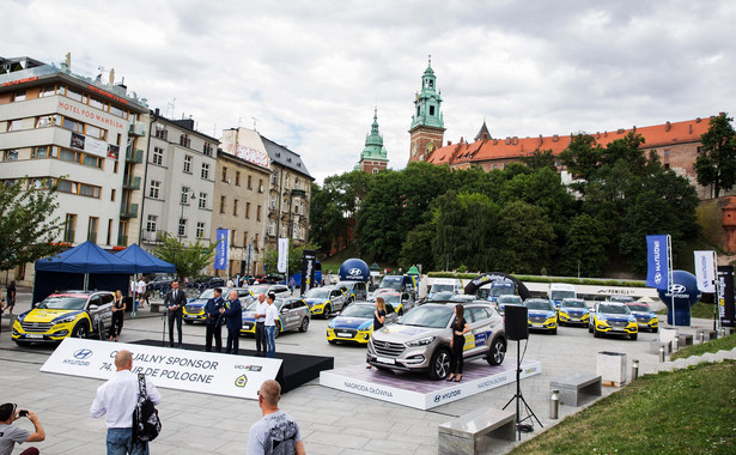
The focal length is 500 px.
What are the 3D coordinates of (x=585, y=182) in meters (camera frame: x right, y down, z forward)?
(34.55, -7.12, 78.81)

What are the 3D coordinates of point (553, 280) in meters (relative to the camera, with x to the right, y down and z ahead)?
(18.01, 5.17, 48.25)

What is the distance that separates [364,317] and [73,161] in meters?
31.2

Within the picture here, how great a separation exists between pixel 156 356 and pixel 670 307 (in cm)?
2883

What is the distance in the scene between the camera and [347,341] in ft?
57.1

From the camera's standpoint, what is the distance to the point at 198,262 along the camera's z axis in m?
30.1

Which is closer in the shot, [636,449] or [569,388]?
[636,449]

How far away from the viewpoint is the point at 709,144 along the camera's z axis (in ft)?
238

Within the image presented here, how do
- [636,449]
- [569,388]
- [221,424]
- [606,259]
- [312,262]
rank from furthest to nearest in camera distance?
[606,259]
[312,262]
[569,388]
[221,424]
[636,449]

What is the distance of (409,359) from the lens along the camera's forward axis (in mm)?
10766

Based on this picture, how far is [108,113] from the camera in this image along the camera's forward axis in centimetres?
4069

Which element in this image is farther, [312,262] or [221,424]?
[312,262]

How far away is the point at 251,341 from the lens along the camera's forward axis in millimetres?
18094

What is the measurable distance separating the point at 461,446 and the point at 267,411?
11.6ft

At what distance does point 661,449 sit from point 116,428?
6.19 meters

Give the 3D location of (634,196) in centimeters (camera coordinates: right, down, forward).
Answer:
(3746, -428, 6975)

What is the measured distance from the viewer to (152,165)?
4472 centimetres

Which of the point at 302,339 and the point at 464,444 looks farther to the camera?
the point at 302,339

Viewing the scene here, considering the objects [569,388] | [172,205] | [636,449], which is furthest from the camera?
[172,205]

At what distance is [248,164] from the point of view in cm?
5738

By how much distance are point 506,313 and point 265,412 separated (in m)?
5.97

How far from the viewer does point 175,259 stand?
2970cm

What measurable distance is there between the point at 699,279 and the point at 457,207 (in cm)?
3918
